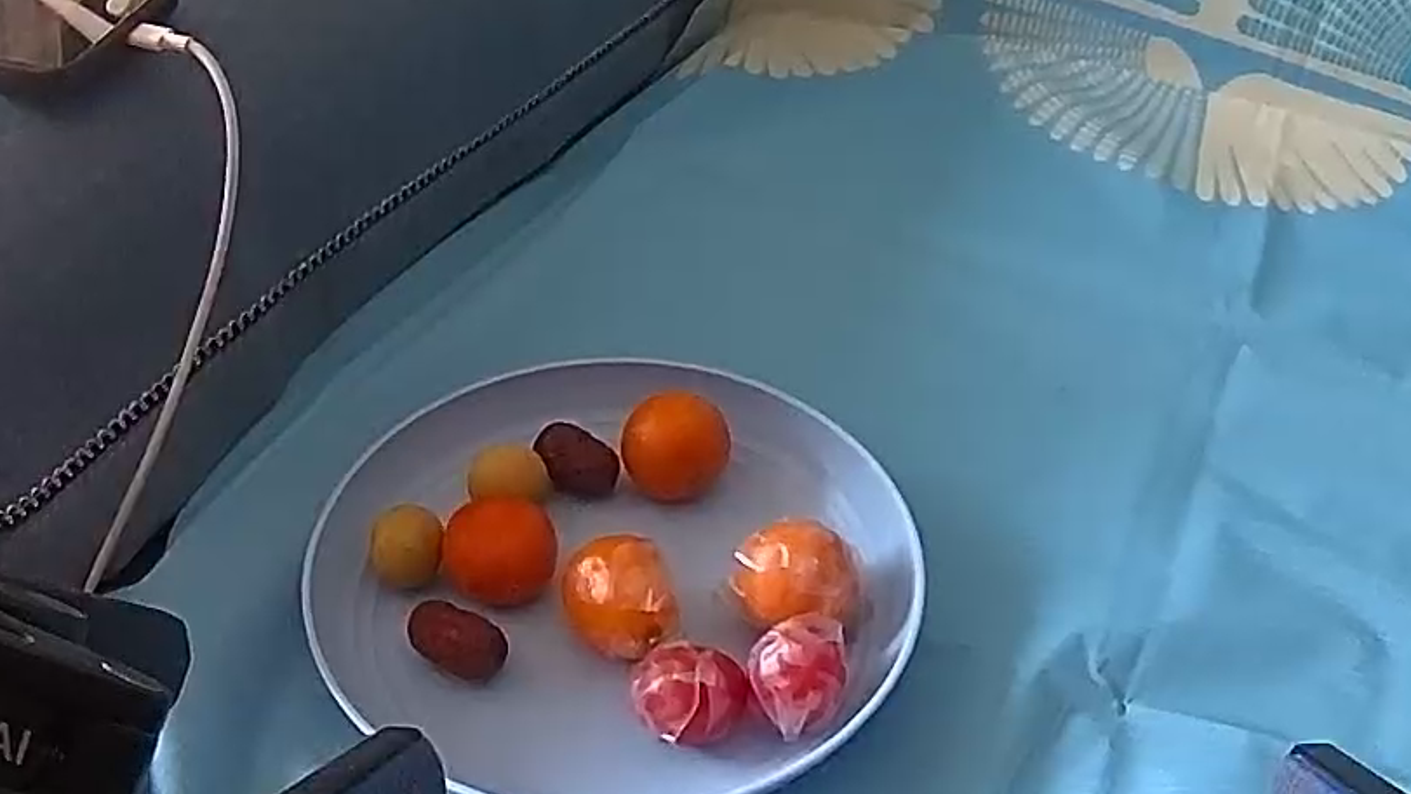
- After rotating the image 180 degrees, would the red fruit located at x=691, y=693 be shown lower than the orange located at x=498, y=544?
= no
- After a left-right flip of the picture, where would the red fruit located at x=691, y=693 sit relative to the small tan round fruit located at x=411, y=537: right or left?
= left
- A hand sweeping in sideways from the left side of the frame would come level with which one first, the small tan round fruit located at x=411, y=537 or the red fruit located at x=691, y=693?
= the small tan round fruit
